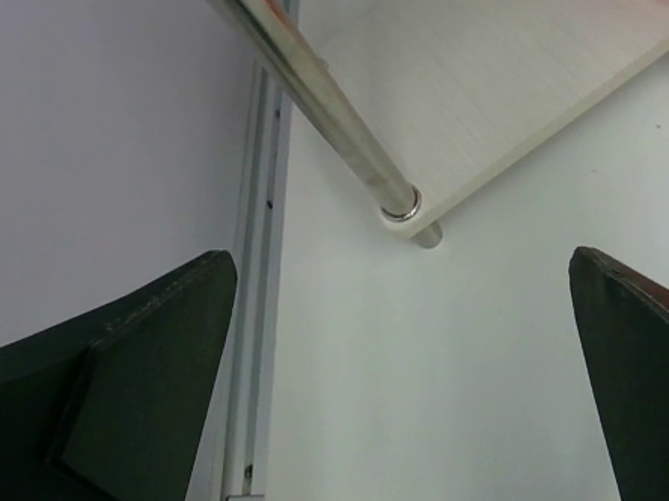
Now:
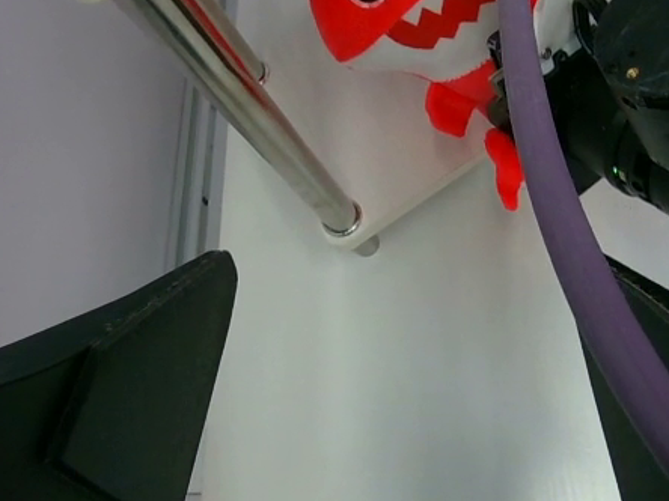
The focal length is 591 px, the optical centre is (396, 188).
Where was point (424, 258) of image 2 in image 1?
[489, 247]
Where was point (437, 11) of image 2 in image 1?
moved
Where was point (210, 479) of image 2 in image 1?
[273, 479]
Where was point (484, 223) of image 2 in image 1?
[552, 208]
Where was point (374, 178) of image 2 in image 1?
[433, 161]
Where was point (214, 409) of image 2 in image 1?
[278, 408]
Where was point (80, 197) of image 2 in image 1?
[149, 197]
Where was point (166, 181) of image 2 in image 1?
[232, 187]
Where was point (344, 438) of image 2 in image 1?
[410, 436]
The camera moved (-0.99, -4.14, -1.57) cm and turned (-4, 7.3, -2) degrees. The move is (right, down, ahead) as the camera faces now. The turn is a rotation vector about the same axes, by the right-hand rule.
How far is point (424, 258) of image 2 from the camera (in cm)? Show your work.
In image 1: (489, 247)
Lens distortion: small
Corrected for the turn = (489, 247) rotated by (4, -7.3, 2) degrees = (411, 207)
Shift in y = 207 − 258 = -51 px
Pixels from centre = 207 − 188 = 19 px
Depth = (focal length × move down − pixels from centre × move ahead) / shift = (591 × (-4.14) − 19 × (-1.57)) / (-51) = (-2446.74 − (-29.83)) / (-51) = -2416.91 / (-51) = 47.4 cm
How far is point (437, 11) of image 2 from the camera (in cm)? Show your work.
In image 1: it moved, so can't triangulate
Depth ≈ 27.5 cm
